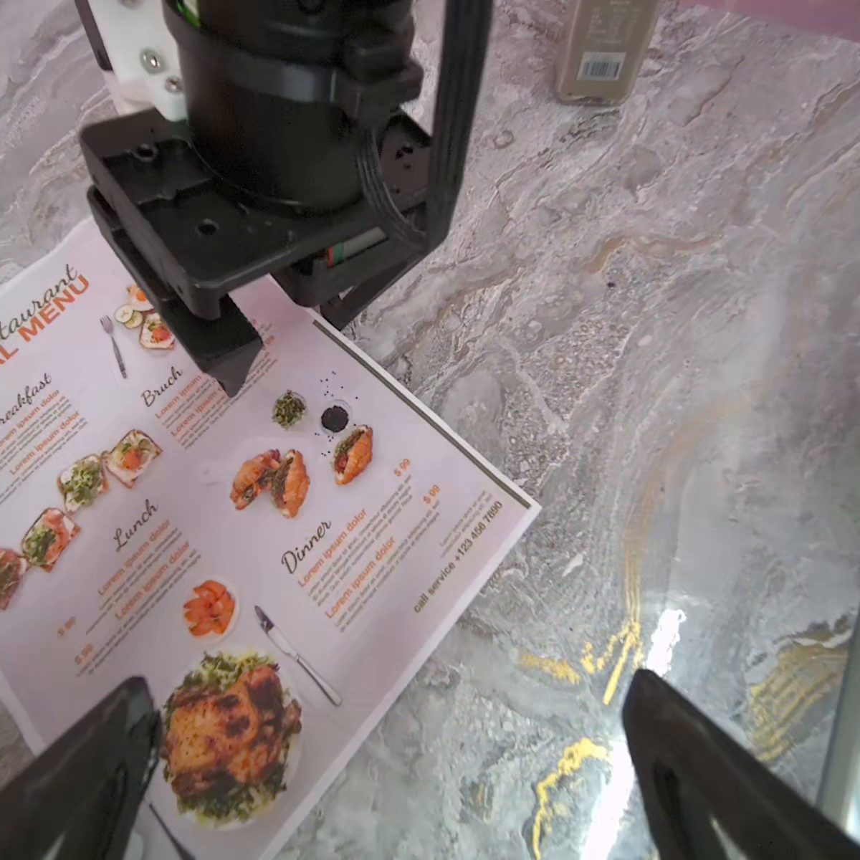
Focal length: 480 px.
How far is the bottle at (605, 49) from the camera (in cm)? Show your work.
True span ≈ 4.5 cm
Opposite edges: (564, 37), (643, 60)
Span in the image = √((643 - 564)² + (60 - 37)²) = 82 px
Distance = focal length · true span / span in the image = 480 · 4.5 / 82 = 26.3 cm
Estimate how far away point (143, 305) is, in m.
0.27
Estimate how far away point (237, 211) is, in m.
0.14
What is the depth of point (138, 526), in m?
0.23
